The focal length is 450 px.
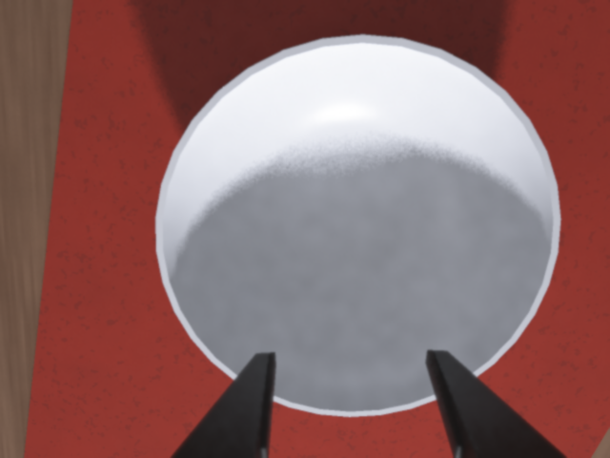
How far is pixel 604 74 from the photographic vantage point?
0.228 metres

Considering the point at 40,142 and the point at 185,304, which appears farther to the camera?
the point at 40,142

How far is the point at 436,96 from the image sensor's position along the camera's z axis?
206mm

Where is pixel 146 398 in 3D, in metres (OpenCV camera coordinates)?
(-0.103, 0.109, 0.294)

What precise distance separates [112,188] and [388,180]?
0.495ft

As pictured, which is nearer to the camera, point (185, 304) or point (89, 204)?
point (185, 304)

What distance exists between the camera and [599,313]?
10.57 inches

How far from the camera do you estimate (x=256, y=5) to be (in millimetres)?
221

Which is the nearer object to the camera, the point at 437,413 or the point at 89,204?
the point at 89,204

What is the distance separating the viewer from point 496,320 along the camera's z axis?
0.735ft

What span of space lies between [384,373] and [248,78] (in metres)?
0.164

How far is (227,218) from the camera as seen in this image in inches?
9.38

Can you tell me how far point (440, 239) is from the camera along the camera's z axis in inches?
9.76

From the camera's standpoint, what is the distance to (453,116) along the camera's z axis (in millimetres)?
212

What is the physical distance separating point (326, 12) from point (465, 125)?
8.7 cm

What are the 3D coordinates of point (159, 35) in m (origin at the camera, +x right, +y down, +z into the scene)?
(-0.072, -0.096, 0.226)

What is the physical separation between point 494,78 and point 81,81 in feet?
0.690
